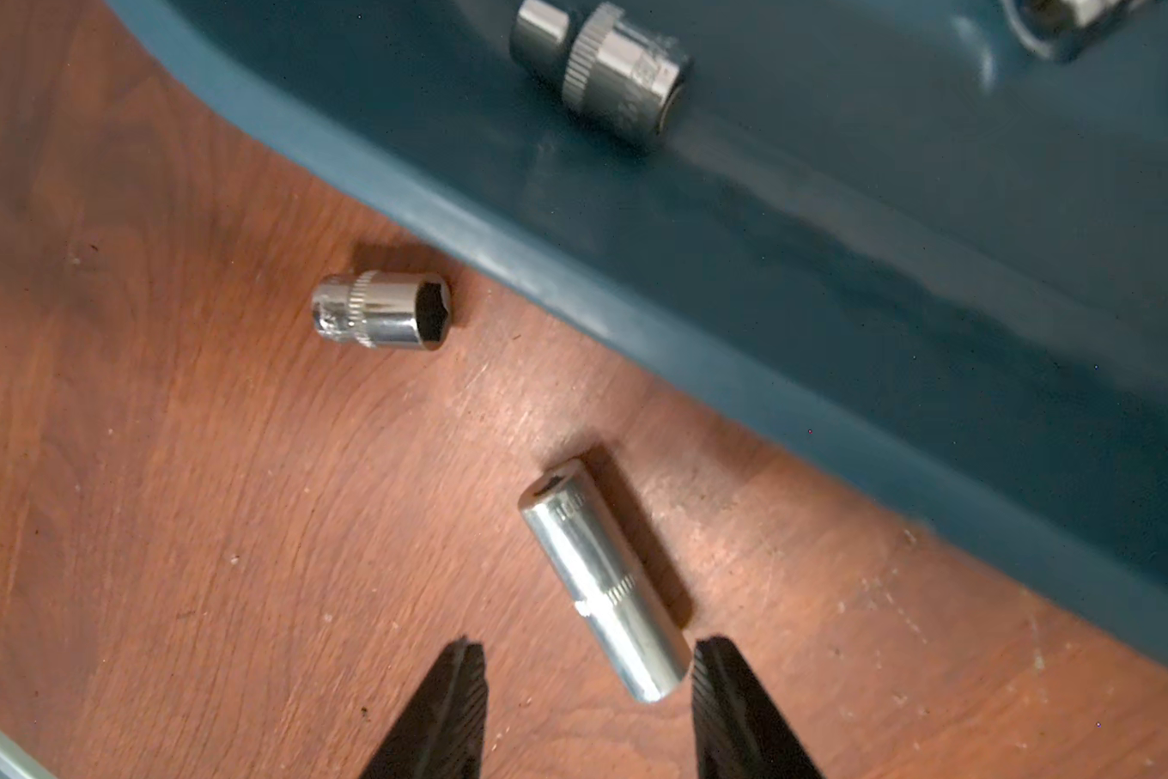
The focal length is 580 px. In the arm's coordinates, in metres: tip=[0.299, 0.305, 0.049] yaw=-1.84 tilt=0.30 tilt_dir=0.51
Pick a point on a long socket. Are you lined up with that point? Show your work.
Long socket: at (602, 583)
Going straight down, the gripper lands at: (629, 583)
Gap right in the image ~ -0.005 m
Gap up in the image ~ 0.001 m
Image right, in the arm's axes = (cos(yaw), sin(yaw)) = (cos(-1.84), sin(-1.84)) = (-0.266, -0.964)
Image up, in the arm's axes = (-sin(yaw), cos(yaw)) = (0.964, -0.266)
Move = gap right * image right + gap up * image up = -0.005 * (-0.266, -0.964) + 0.001 * (0.964, -0.266) = (0.002, 0.005) m
Target = tip + move = (0.299, 0.305) + (0.002, 0.005) = (0.301, 0.310) m
Distance to move = sqrt(0.002**2 + 0.005**2) = 0.005 m
Lined up (within 0.02 m)? 0.005 < 0.02, so yes
